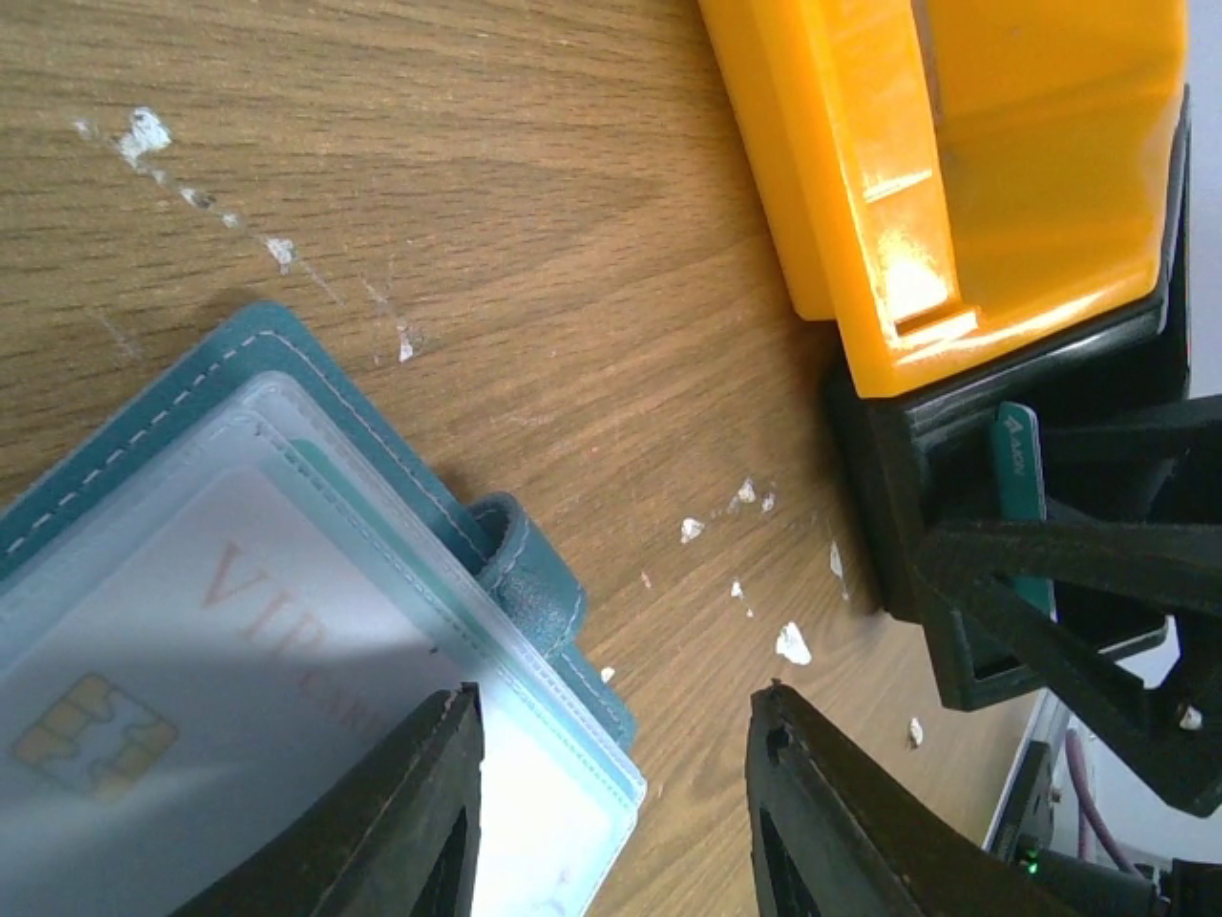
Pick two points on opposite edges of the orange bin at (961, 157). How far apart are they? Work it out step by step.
Real span ~ 9.6 cm
Edges: (762, 198), (1165, 198)
Span in the image = 1165 - 762 = 403 px
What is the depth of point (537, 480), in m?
0.13
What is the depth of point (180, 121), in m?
0.09
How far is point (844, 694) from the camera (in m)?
0.24
